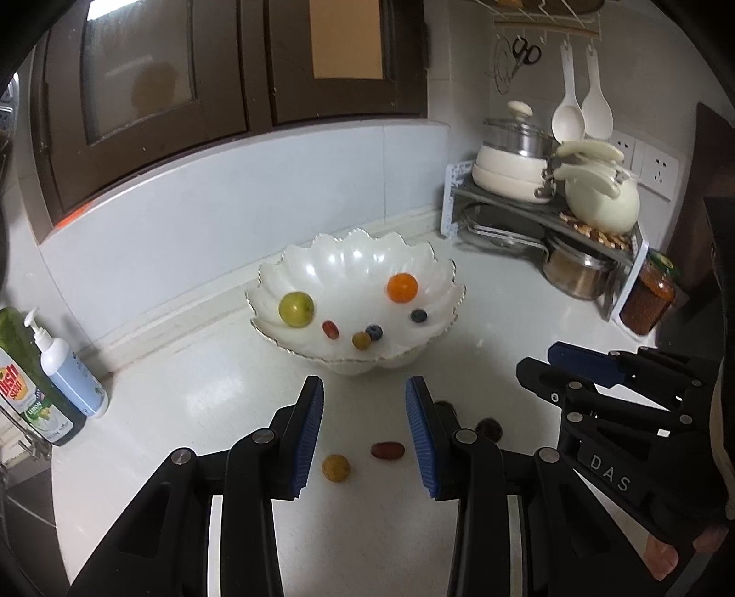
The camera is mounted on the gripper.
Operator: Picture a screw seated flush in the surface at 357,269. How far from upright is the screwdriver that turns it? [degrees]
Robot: About 42 degrees.
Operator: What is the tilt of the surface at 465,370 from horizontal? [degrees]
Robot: About 0 degrees.
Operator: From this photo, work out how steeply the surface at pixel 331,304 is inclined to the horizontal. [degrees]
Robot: About 3 degrees.
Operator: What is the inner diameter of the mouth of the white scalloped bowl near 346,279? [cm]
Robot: About 26.5 centimeters.
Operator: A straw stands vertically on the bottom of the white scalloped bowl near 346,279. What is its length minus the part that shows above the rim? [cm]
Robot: About 6.0 centimeters.
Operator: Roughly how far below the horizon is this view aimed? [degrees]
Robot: About 38 degrees.
